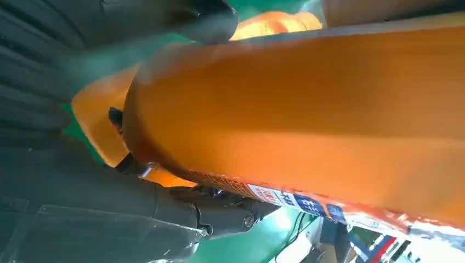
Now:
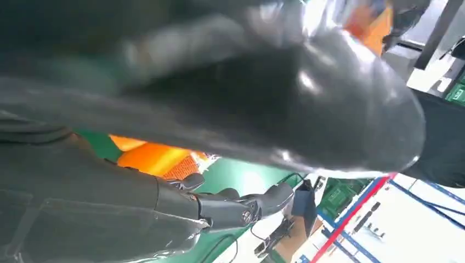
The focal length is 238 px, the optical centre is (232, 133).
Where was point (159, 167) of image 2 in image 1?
hidden
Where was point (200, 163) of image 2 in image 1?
hidden
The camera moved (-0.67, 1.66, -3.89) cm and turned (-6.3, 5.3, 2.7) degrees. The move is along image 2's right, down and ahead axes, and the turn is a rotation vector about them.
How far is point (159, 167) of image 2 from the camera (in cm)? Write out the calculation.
In image 1: hidden, so can't triangulate
Estimated depth ~ 28.6 cm
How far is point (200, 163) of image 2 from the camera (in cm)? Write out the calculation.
In image 1: hidden, so can't triangulate
Estimated depth ~ 32.9 cm
